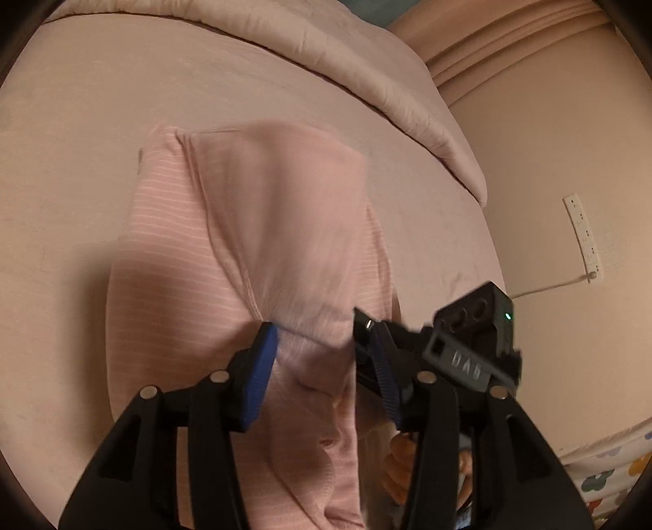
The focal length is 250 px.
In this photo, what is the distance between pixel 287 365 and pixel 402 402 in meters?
0.080

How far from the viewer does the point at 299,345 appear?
13.3 cm

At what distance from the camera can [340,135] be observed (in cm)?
31.9

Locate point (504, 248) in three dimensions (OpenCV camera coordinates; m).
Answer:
(0.948, -0.103, 1.091)

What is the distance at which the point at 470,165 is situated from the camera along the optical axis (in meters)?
0.669

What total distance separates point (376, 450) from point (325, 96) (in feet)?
1.562

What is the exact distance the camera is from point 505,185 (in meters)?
1.073

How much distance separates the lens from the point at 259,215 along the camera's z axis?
14.2 centimetres

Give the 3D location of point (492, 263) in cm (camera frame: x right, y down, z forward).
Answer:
(52.1, -1.5, 66.5)

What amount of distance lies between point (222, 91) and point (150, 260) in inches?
8.39

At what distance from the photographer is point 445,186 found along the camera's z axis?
56.8 cm

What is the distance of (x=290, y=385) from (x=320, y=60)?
1.528 feet

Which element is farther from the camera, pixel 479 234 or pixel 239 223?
pixel 479 234

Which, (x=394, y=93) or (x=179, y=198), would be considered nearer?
(x=179, y=198)

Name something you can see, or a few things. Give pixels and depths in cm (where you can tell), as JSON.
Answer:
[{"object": "beige bed sheet", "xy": [73, 135]}, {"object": "quilted duvet", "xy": [367, 65], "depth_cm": 36.2}, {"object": "pale pink striped knit garment", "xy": [253, 228], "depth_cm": 14.1}]

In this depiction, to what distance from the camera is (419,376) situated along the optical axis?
7.4 centimetres

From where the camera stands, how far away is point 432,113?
51.0cm

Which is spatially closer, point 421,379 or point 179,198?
point 421,379
